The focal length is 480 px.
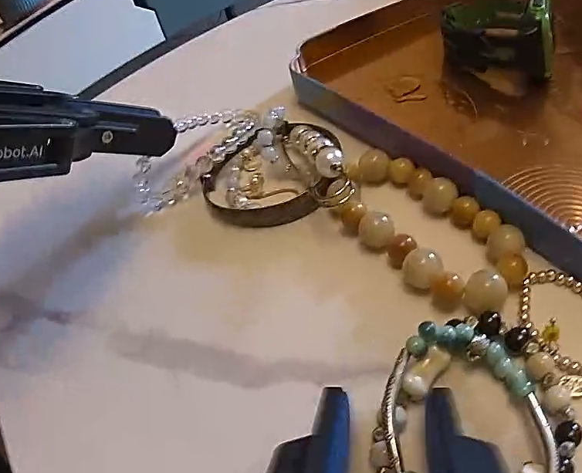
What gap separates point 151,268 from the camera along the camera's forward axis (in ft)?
0.63

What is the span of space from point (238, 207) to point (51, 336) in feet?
0.33

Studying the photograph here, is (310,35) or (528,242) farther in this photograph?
(310,35)

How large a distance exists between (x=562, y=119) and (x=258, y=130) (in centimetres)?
14.4

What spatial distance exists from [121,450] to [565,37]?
313 mm

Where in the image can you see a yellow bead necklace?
(434,233)

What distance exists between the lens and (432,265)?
0.14 m

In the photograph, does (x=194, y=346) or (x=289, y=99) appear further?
(x=289, y=99)

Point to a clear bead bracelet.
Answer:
(203, 148)

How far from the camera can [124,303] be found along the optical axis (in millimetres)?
184

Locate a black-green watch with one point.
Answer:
[500,42]

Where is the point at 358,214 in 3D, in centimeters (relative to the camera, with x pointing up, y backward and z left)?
(0.8, -17.1, -2.4)

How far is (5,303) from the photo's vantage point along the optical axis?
210mm

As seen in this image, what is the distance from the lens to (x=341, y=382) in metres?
0.14

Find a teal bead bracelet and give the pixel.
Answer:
(465, 356)

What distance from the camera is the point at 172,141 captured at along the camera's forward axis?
0.716ft

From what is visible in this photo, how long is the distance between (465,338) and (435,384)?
16 millimetres

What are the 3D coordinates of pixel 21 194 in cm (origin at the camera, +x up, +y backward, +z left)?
(3.1, -27.8, 18.1)

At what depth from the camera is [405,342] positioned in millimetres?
139

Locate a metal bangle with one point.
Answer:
[275,212]

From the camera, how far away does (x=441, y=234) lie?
163 millimetres

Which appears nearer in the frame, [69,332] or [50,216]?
[69,332]
